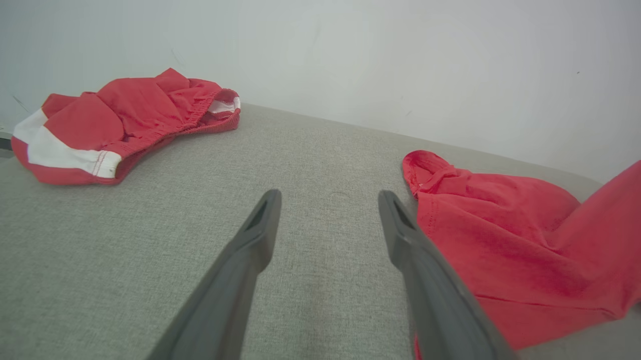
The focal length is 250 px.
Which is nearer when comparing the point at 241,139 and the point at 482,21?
the point at 241,139

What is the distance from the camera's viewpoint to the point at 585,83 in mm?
583

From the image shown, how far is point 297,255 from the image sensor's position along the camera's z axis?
0.647ft

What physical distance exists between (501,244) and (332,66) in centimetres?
50.8

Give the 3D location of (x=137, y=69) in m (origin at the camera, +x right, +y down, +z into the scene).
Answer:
(-0.440, -0.287, 0.562)

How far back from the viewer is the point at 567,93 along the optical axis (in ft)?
1.97

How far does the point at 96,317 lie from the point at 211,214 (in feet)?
0.33

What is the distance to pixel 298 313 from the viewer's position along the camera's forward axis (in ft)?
0.55

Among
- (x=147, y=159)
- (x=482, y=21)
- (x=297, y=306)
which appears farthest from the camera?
(x=482, y=21)

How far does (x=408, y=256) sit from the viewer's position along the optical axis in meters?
0.08

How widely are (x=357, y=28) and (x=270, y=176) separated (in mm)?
447

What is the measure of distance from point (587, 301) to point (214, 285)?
29.4 centimetres

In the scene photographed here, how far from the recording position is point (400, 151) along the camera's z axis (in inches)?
15.02

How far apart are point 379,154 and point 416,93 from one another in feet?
1.15

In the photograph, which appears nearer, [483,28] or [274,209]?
[274,209]

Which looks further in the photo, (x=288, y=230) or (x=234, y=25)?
(x=234, y=25)

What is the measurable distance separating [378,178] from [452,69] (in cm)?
45.6

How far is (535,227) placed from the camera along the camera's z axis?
244 millimetres

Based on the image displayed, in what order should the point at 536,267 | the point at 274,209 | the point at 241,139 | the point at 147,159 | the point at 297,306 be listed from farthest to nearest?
the point at 241,139 → the point at 147,159 → the point at 536,267 → the point at 297,306 → the point at 274,209

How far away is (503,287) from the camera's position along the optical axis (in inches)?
7.41

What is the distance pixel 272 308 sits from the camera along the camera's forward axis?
167mm

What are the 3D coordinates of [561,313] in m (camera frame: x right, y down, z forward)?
(0.187, 0.097, 0.179)

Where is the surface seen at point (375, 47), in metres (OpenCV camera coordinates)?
(0.123, -0.322, 0.544)
